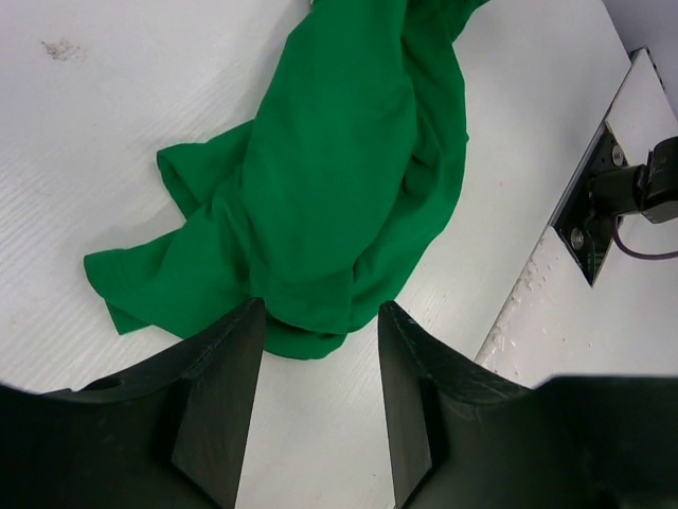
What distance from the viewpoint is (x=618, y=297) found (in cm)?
59.8

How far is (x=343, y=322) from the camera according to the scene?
1.051ft

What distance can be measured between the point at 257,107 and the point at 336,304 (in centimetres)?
16.4

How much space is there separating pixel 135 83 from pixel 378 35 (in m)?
0.187

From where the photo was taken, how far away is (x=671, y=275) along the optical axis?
2.258ft

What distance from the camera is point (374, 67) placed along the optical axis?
324 mm

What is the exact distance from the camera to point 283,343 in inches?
12.65

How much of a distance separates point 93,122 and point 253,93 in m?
0.115

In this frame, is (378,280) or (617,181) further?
(617,181)

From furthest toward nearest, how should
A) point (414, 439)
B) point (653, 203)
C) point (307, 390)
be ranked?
1. point (653, 203)
2. point (307, 390)
3. point (414, 439)

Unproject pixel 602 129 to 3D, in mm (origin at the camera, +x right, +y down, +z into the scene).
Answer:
(380, -186, 580)

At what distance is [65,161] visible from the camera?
0.255m

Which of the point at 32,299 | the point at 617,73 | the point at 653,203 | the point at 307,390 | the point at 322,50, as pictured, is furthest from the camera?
the point at 617,73

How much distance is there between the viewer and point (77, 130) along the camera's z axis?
259 mm

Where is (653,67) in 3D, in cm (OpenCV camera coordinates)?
(51.4, -31.2, 66.1)

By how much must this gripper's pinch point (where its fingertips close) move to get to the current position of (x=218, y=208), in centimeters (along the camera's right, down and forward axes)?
(-7.2, -5.2, 12.8)

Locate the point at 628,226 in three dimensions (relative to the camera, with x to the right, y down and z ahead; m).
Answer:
(0.444, -0.052, 0.618)

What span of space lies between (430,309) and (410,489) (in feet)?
1.098

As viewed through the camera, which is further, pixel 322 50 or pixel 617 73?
pixel 617 73

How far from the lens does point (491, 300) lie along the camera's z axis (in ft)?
1.500

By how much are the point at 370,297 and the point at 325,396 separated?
92 millimetres

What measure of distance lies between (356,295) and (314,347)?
2.11 inches

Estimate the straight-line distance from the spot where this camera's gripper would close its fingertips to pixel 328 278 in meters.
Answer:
0.157

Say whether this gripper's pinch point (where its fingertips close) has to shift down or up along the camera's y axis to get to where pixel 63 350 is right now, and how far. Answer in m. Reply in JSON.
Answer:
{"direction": "down", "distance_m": 0.038}

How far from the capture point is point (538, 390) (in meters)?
0.039

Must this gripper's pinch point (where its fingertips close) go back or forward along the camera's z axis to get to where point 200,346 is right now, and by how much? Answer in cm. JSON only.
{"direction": "back", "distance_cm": 5.1}

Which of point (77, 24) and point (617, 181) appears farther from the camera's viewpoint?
point (617, 181)
